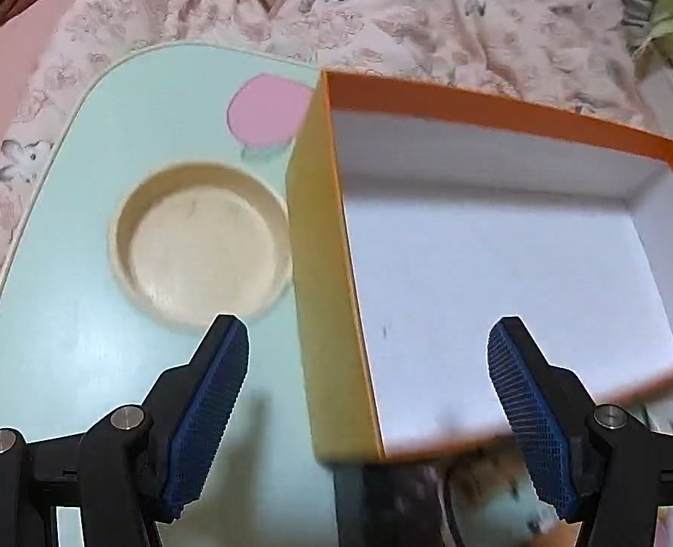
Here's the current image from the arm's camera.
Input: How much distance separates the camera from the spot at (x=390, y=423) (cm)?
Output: 18
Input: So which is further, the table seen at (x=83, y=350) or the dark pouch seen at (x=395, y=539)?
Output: table
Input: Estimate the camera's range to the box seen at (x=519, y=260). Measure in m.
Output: 0.23
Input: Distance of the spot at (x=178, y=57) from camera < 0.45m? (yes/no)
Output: Yes.
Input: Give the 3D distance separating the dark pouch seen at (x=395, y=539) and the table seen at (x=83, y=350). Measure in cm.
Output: 12
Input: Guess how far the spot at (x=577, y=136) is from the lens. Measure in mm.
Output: 209
